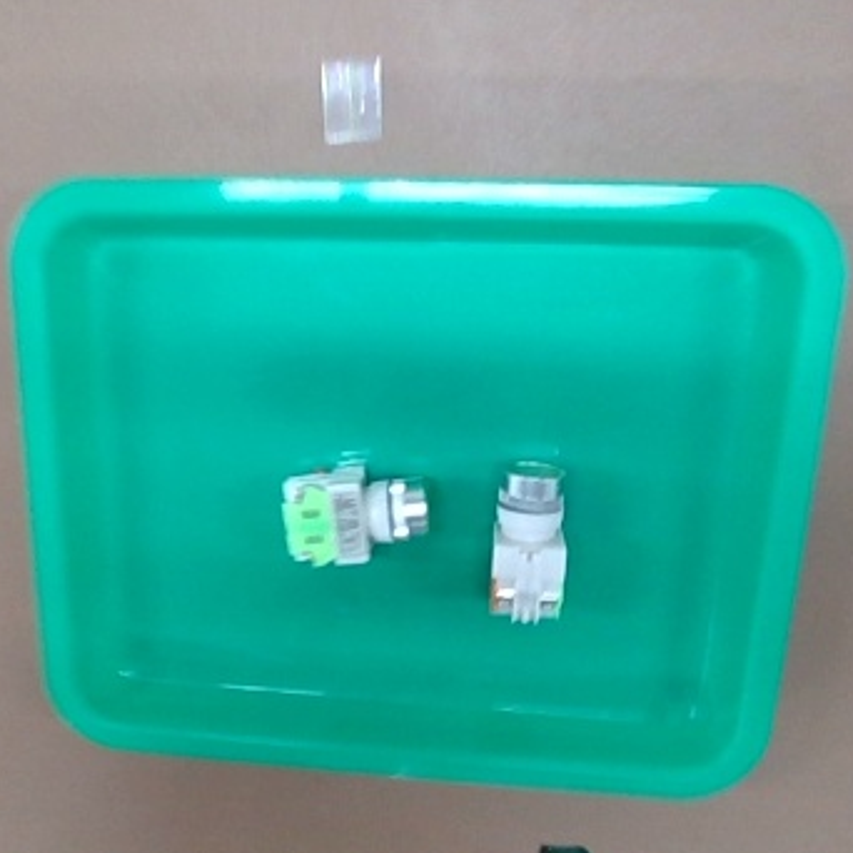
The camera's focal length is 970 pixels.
For the green tray, the width is 335 mm.
The range from the camera to the green tray is 436 mm.
